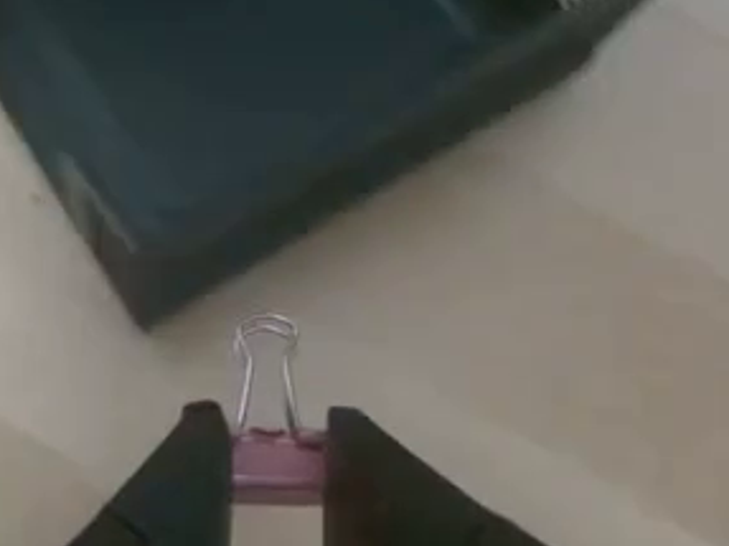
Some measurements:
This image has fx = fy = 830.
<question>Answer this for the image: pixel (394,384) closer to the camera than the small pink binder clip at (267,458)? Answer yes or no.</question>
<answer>no</answer>
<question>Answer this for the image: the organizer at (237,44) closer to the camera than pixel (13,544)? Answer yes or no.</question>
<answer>no</answer>
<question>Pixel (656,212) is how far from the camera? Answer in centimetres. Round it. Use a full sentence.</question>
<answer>The z-distance from the camera to pixel (656,212) is 18 centimetres.</answer>
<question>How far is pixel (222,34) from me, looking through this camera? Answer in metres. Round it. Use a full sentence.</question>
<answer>Relative to the camera, pixel (222,34) sits at a depth of 0.16 metres.</answer>
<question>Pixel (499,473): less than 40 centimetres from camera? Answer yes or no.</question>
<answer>yes</answer>
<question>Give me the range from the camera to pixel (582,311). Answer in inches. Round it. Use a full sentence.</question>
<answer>Pixel (582,311) sits 7 inches from the camera.</answer>
